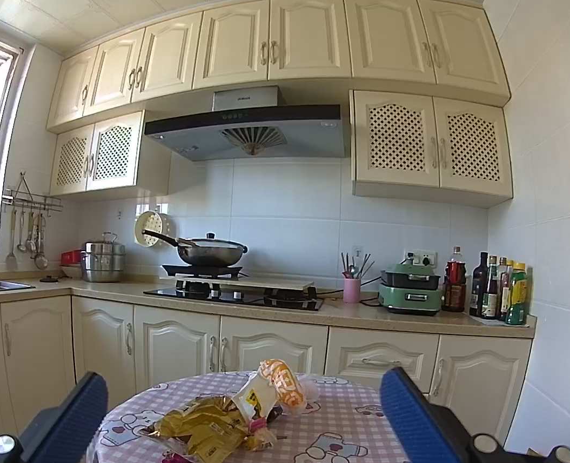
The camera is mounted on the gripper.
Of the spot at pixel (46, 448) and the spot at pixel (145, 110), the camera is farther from the spot at pixel (145, 110).
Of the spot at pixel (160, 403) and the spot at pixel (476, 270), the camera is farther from the spot at pixel (476, 270).
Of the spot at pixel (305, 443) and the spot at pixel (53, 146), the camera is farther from the spot at pixel (53, 146).
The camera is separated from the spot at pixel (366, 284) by 165 cm.
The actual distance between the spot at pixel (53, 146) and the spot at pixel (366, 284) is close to 215 cm.
